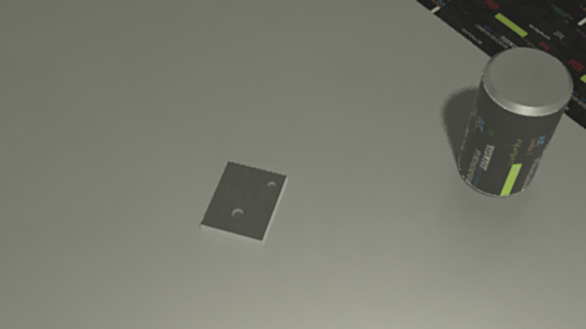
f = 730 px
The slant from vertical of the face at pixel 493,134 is 0 degrees.
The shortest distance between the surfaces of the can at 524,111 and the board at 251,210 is 15.1 cm.
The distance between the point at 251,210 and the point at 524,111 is 23.3 cm.
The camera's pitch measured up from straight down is 34 degrees.
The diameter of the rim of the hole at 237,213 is 0.9 cm.
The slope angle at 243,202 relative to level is 0 degrees.
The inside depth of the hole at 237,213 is 0.4 cm.
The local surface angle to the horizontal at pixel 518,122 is 90 degrees.
